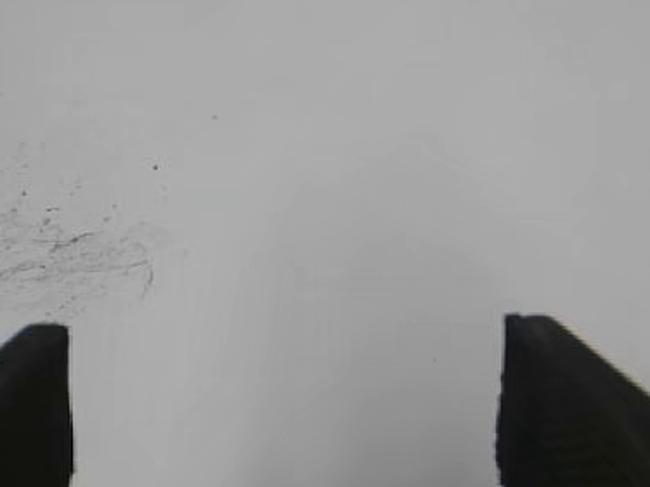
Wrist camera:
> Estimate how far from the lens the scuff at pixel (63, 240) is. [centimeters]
Approx. 39.8 centimeters.
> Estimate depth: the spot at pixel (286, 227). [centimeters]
Approx. 40.9 centimeters.
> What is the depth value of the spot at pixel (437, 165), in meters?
Approx. 0.436 meters.
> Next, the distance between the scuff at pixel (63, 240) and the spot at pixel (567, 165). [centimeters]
Approx. 25.4 centimeters.
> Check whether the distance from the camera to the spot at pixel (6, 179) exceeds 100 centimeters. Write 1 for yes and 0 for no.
0
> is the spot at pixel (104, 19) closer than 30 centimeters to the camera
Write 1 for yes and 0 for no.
0
